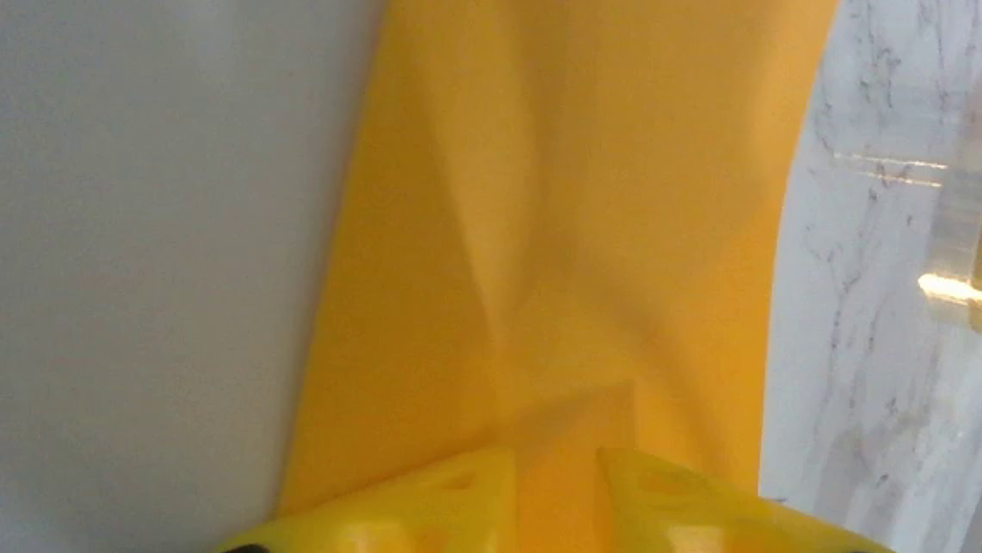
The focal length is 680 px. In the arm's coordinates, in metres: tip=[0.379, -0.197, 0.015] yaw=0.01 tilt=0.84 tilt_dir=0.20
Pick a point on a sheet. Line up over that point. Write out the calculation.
Sheet: at (586, 173)
Spot straight below the gripper: (529, 466)
Gap right in the image: about 0.010 m
Gap up in the image: about 0.042 m
Image right, in the arm's axes = (cos(yaw), sin(yaw)) = (cos(0.01), sin(0.01)) = (1.000, 0.010)
Image up, in the arm's axes = (-sin(yaw), cos(yaw)) = (-0.010, 1.000)
Move = gap right * image right + gap up * image up = 0.010 * (1.000, 0.010) + 0.042 * (-0.010, 1.000) = (0.010, 0.042) m
Target = tip + move = (0.379, -0.197) + (0.010, 0.042) = (0.389, -0.155) m
Distance to move = sqrt(0.010^2 + 0.042^2) = 0.043 m
Lined up before the move (within 0.02 m)? 0.043 >= 0.02, so no
